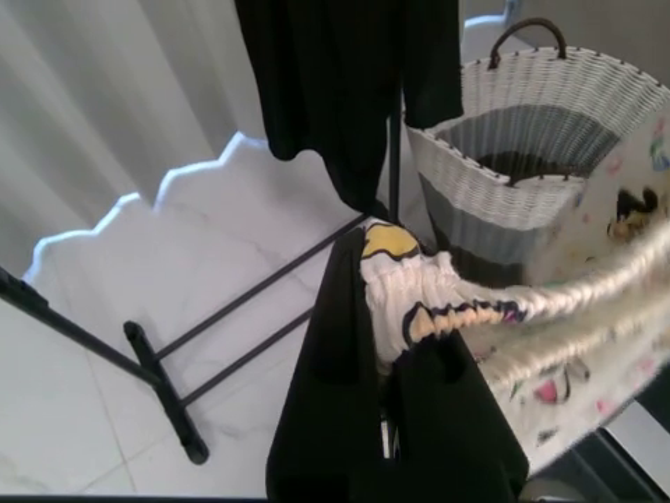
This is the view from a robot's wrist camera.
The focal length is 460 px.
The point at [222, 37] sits 1.214 m from the camera.
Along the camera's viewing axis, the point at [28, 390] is 1.087 m out.
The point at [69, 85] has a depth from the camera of 1.072 m.
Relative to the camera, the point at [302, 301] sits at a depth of 1.164 m.
